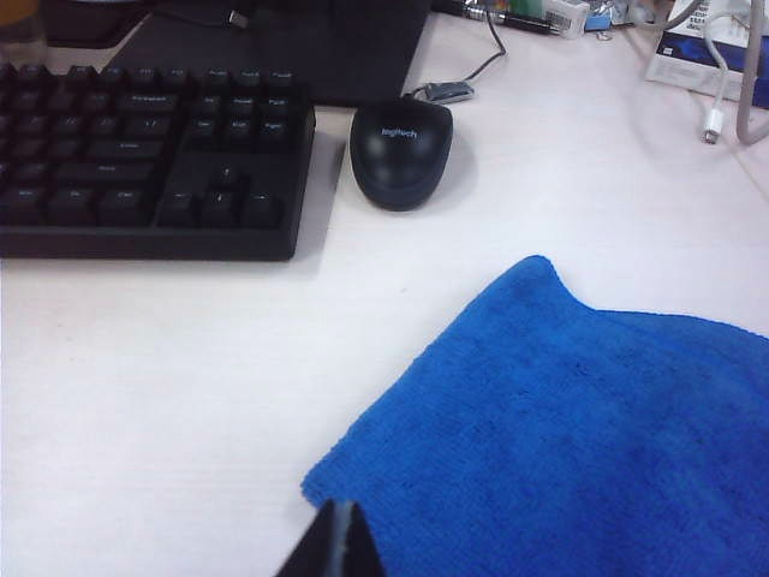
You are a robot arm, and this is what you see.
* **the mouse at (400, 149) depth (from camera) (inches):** 12
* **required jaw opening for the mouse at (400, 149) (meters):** 0.06
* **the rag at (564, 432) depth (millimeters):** 199
